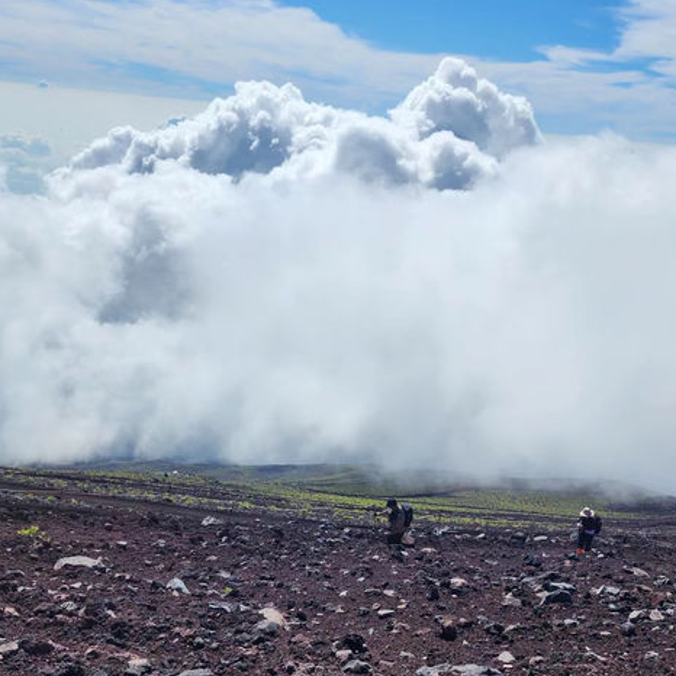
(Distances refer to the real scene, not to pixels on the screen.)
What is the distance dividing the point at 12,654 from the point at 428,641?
7.85 meters

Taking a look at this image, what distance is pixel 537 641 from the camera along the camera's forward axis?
1607 centimetres

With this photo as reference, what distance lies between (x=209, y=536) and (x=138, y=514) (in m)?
4.65

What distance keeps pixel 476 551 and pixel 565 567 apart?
4.37m

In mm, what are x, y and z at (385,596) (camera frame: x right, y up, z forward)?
(1199, -6543, 20140)

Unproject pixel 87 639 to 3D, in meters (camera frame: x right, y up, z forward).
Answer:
(-4.74, -5.72, 15.43)

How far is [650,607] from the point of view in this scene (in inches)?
719

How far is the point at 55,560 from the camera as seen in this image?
2104cm

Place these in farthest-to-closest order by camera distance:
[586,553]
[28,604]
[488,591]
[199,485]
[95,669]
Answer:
[199,485] > [586,553] > [488,591] > [28,604] > [95,669]

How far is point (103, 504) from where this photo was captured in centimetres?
3716

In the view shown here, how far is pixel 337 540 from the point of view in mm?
28978

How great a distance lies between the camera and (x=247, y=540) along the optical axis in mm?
27103

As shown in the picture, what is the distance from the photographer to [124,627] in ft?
52.4

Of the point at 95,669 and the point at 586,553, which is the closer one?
the point at 95,669

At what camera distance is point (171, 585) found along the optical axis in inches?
770

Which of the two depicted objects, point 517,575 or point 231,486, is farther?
point 231,486

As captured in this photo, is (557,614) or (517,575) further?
(517,575)

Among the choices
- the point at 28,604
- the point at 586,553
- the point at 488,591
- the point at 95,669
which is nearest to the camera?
the point at 95,669

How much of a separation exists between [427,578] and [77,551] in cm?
958

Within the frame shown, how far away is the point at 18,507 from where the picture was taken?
29.8 meters

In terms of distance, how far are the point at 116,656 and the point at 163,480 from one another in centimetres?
5116

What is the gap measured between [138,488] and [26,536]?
101ft

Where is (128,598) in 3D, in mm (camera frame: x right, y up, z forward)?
(-4685, -5851, 18170)
